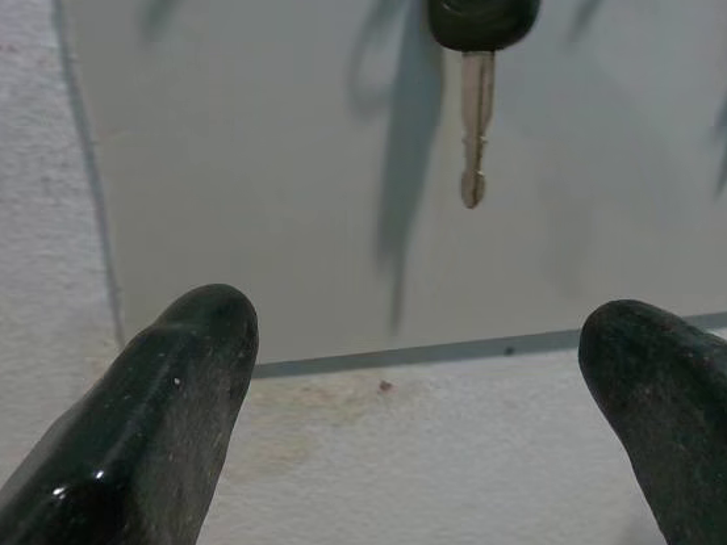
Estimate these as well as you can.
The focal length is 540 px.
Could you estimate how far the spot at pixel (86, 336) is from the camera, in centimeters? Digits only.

18.3

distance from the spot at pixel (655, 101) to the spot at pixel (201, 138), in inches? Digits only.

5.8

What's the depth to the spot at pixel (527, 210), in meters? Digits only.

0.186

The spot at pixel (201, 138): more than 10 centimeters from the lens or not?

Yes

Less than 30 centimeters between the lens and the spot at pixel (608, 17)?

Yes

